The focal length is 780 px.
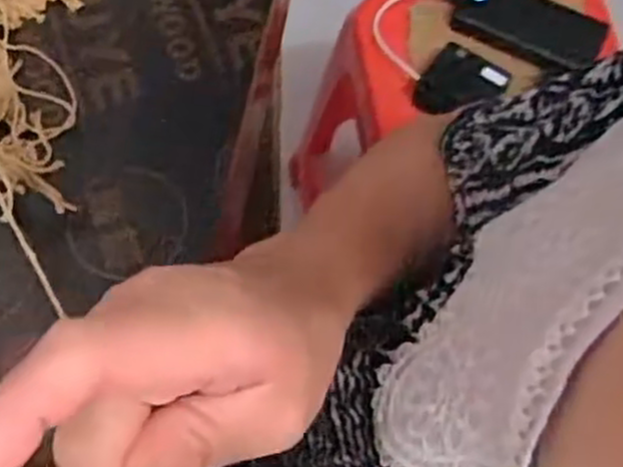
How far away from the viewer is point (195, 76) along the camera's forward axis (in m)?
0.445

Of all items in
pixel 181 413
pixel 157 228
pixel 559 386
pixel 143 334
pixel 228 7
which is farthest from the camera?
pixel 228 7

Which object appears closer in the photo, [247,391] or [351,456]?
[247,391]

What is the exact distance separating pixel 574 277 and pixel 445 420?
6.7 cm

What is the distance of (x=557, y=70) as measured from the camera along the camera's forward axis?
84.4 centimetres

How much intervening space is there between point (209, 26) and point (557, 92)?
206 mm

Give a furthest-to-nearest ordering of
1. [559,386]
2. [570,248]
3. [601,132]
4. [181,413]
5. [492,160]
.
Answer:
[492,160] > [601,132] > [570,248] > [559,386] > [181,413]

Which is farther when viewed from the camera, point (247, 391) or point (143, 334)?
point (247, 391)

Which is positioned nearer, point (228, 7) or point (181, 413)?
point (181, 413)

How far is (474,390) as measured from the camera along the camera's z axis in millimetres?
274

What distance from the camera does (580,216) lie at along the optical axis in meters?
0.281

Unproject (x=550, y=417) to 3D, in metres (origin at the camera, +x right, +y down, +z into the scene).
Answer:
(0.072, 0.056, 0.240)

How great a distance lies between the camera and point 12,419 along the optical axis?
17.1cm

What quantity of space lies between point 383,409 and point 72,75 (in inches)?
10.45

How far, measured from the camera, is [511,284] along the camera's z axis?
0.288 meters

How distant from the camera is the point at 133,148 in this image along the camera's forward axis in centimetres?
42.5

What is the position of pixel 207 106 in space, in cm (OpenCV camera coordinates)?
(-5.9, -7.2, 44.0)

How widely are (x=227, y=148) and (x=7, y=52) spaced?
0.448 ft

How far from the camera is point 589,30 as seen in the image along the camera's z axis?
0.855 metres

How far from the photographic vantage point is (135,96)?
43.7 cm

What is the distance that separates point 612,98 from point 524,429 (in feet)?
0.460

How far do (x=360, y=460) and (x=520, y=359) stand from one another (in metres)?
0.093

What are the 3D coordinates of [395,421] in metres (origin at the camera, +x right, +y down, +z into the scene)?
(0.032, 0.071, 0.297)
